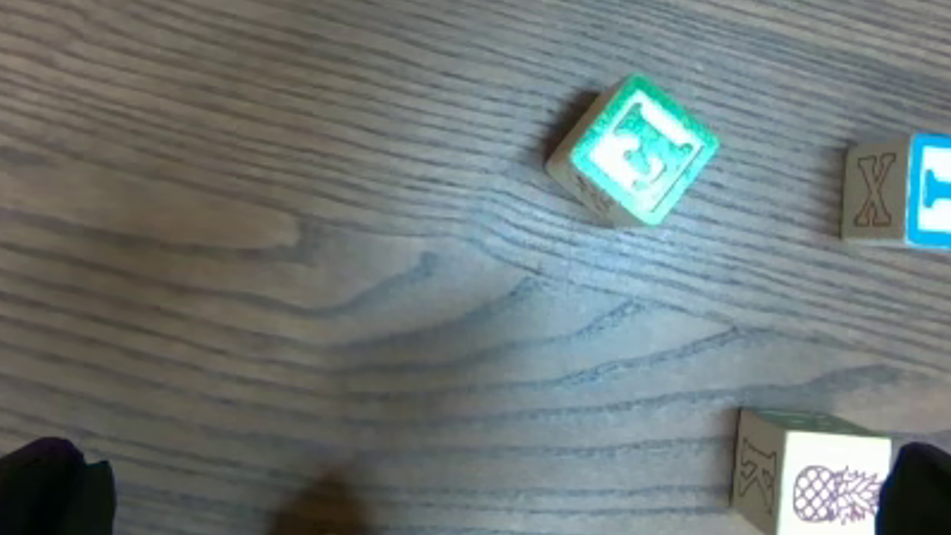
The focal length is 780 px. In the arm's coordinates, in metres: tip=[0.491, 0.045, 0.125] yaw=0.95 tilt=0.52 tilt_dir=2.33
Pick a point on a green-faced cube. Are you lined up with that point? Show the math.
Green-faced cube: at (634, 154)
Where the gripper would land: (416, 354)
Offset right in the image ≈ 0.054 m
Offset up in the image ≈ 0.056 m
Image right, in the arm's axes = (cos(yaw), sin(yaw)) = (cos(0.95), sin(0.95)) = (0.582, 0.813)
Image up, in the arm's axes = (-sin(yaw), cos(yaw)) = (-0.813, 0.582)
Move = offset right * image right + offset up * image up = 0.054 * (0.582, 0.813) + 0.056 * (-0.813, 0.582) = (-0.014, 0.076) m
Target = tip + move = (0.491, 0.045) + (-0.014, 0.076) = (0.477, 0.121) m
Length of the move = sqrt((-0.014)^2 + 0.076^2) = 0.077 m
Lined up (within 0.02 m)? 0.077 >= 0.02, so no
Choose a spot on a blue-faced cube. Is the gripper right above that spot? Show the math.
Blue-faced cube: at (925, 182)
Where the gripper would land: (416, 354)
Offset right in the image ≈ 0.136 m
Offset up in the image ≈ 0.049 m
Image right, in the arm's axes = (cos(yaw), sin(yaw)) = (cos(0.95), sin(0.95)) = (0.582, 0.813)
Image up, in the arm's axes = (-sin(yaw), cos(yaw)) = (-0.813, 0.582)
Move = offset right * image right + offset up * image up = 0.136 * (0.582, 0.813) + 0.049 * (-0.813, 0.582) = (0.039, 0.139) m
Target = tip + move = (0.491, 0.045) + (0.039, 0.139) = (0.530, 0.184) m
Length of the move = sqrt(0.039^2 + 0.139^2) = 0.144 m
Lined up (within 0.02 m)? 0.144 >= 0.02, so no
